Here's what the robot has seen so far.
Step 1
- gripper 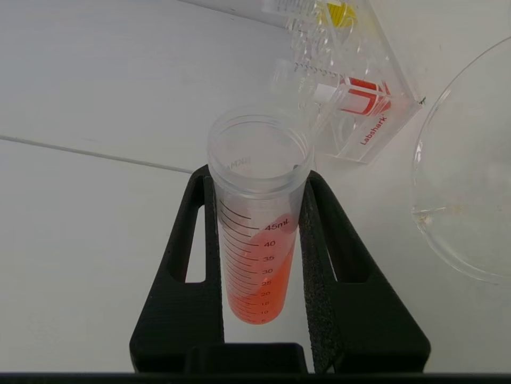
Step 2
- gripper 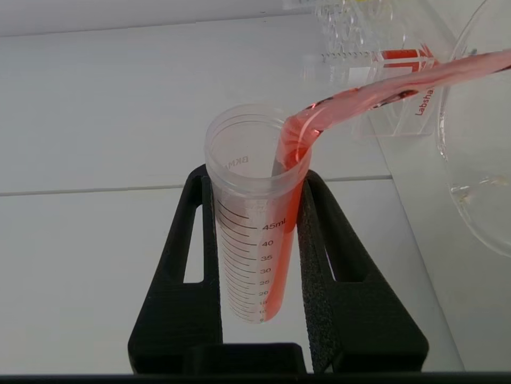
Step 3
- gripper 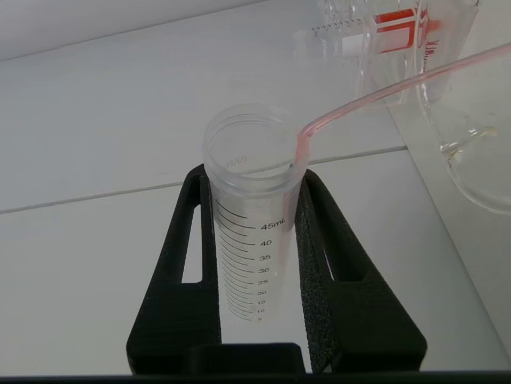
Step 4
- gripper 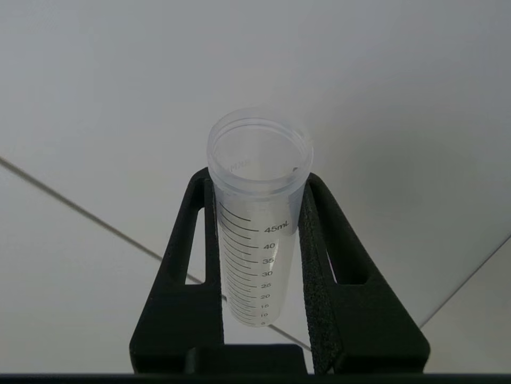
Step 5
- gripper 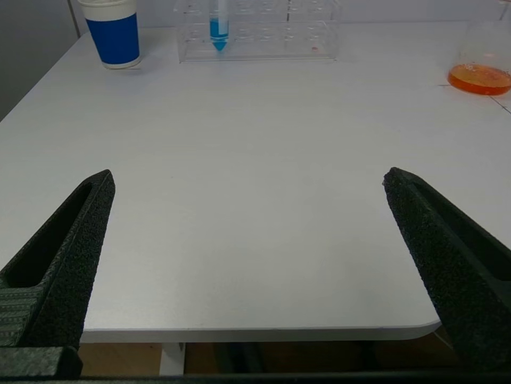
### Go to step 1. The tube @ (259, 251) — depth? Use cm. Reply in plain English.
Relative to the camera, the tube @ (259, 251) sits at a depth of 12.8 cm.

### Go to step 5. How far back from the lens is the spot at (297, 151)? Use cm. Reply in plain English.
The depth at the spot at (297, 151) is 35.2 cm.

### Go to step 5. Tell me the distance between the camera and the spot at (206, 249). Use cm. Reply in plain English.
Seen from the camera, the spot at (206, 249) lies at a depth of 25.8 cm.

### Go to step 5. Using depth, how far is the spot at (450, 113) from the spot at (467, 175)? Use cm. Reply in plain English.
The distance of the spot at (450, 113) from the spot at (467, 175) is about 11.7 cm.

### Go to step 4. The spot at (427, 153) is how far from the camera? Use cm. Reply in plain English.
The spot at (427, 153) lies at roughly 31.4 cm from the camera.

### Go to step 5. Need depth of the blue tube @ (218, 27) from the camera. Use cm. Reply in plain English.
The blue tube @ (218, 27) has a depth from the camera of 50.3 cm.

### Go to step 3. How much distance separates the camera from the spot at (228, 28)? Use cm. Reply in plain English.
The distance from the camera to the spot at (228, 28) is 55.5 cm.

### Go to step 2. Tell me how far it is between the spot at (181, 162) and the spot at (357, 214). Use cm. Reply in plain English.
The actual distance between the spot at (181, 162) and the spot at (357, 214) is close to 22.4 cm.

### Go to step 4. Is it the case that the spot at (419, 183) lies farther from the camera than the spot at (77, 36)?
yes

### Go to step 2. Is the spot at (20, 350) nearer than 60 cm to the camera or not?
yes

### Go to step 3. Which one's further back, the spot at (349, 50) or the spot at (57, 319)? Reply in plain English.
Comparing how far the spot at (349, 50) and the spot at (57, 319) are from the camera, the farther is the spot at (57, 319).

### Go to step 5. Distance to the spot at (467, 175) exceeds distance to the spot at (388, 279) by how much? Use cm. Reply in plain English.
From the camera, the spot at (467, 175) is more distant than the spot at (388, 279) by 8.7 cm.

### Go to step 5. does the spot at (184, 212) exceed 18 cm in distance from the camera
yes

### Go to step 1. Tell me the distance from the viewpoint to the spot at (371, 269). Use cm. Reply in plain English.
The camera's distance to the spot at (371, 269) comes out to 8.4 cm.

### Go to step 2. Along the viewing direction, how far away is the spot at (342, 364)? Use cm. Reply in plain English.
Seen from the camera, the spot at (342, 364) lies at a depth of 6.8 cm.

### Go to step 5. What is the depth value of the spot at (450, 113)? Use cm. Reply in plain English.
Relative to the camera, the spot at (450, 113) sits at a depth of 41.5 cm.

